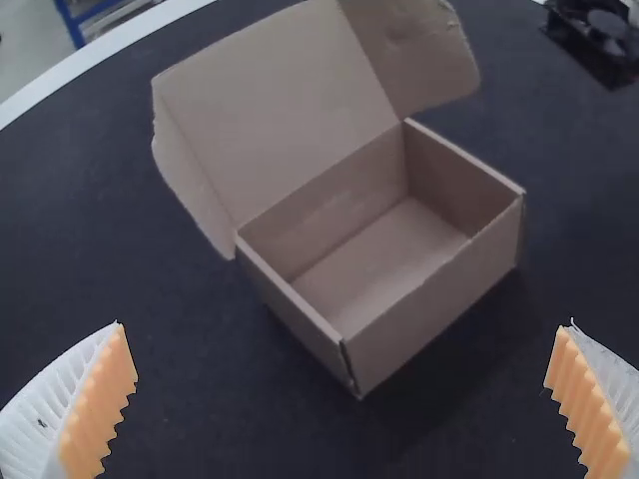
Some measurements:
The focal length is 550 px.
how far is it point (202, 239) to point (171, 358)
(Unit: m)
Straight line: 0.130 meters.
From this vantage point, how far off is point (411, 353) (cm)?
It's 39.9 centimeters away.
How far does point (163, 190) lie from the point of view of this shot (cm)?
Close to 57.1 centimeters.
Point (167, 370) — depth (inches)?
Point (167, 370) sits about 16.8 inches away.
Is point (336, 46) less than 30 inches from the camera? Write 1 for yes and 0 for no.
1
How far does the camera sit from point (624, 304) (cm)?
Somewhere near 39.6 centimeters.
